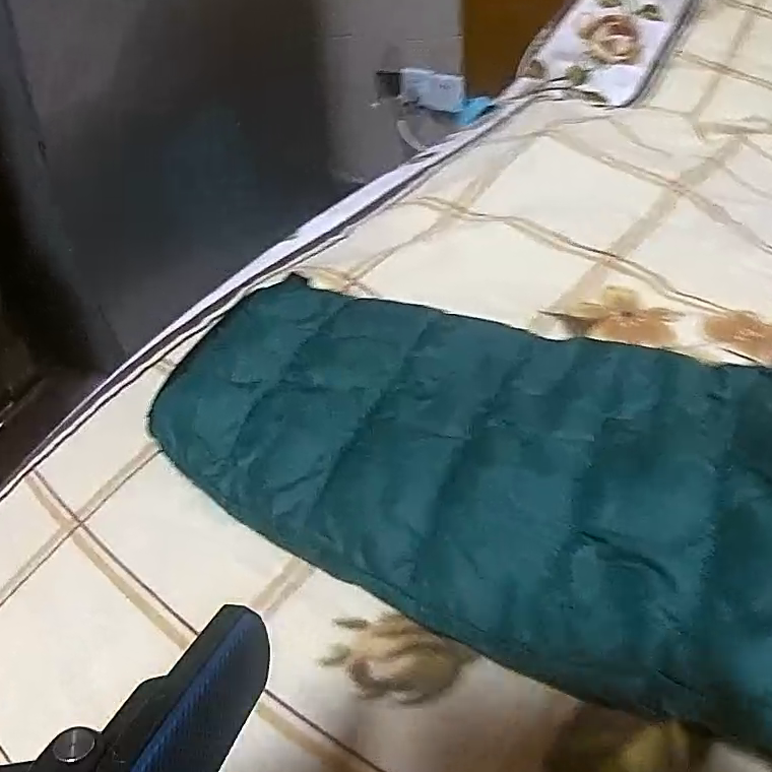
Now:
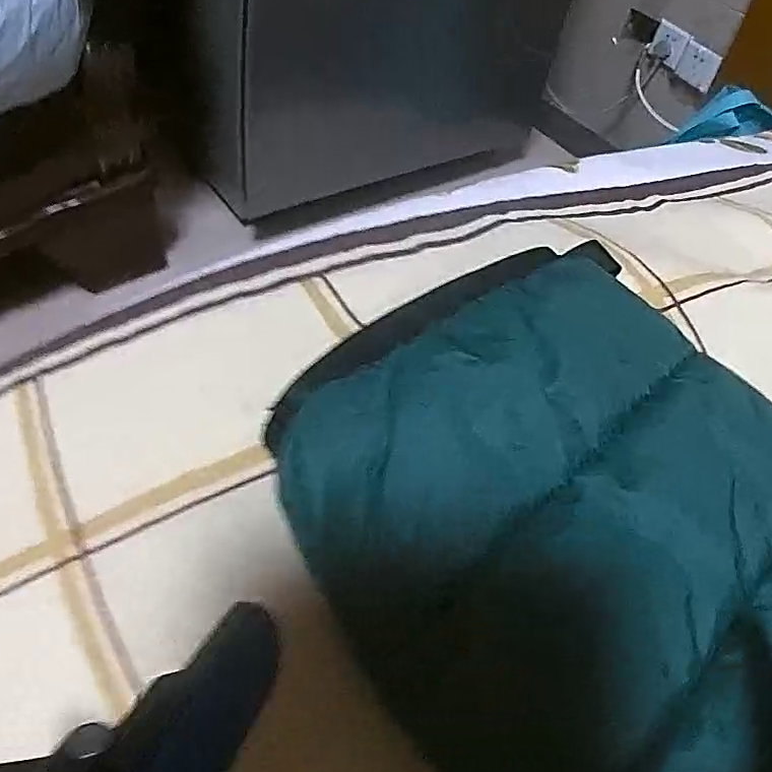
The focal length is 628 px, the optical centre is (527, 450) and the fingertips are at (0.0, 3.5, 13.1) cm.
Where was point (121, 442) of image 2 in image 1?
[82, 468]
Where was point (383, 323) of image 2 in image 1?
[187, 359]
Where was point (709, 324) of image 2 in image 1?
[377, 283]
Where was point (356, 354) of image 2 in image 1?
[176, 374]
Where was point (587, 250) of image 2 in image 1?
[289, 278]
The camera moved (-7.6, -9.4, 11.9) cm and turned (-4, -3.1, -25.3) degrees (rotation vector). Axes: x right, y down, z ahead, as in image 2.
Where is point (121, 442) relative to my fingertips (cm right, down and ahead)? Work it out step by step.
Match in image 1: (82, 468)
Lens distortion: too large to triangulate
Estimated depth ≈ 13.7 cm
Right of the camera ≈ -10.5 cm
Down from the camera ≈ -0.2 cm
From the fingertips = (right, down, depth) − fingertips = (-10.5, -0.2, 13.7) − (0.0, 3.5, 13.1) = (-10.5, -3.7, 0.6) cm
Between the fingers? no
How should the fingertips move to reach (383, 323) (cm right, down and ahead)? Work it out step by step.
Match in image 1: (187, 359)
Lens distortion: too large to triangulate
Estimated depth ≈ 14.9 cm
Right of the camera = (x − centre x) × depth ÷ focal length = (383 − 527) × 14.9 ÷ 628 = -3.4 cm
Down from the camera = (y − centre y) × depth ÷ focal length = (323 − 450) × 14.9 ÷ 628 = -3.0 cm
From the fingertips = (right, down, depth) − fingertips = (-3.4, -3.0, 14.9) − (0.0, 3.5, 13.1) = (-3.4, -6.5, 1.8) cm
Between the fingers? no
